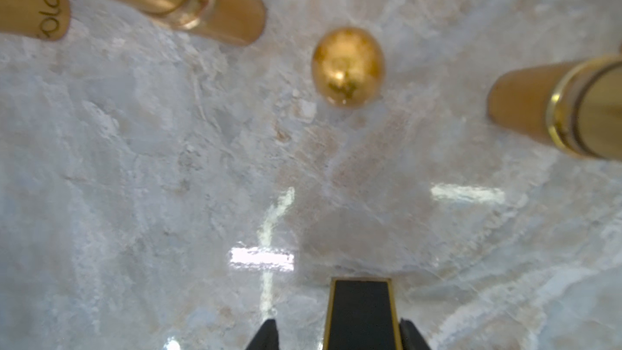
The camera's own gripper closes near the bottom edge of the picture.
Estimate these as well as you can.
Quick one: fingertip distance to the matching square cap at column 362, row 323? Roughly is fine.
Looks like 0.01 m.
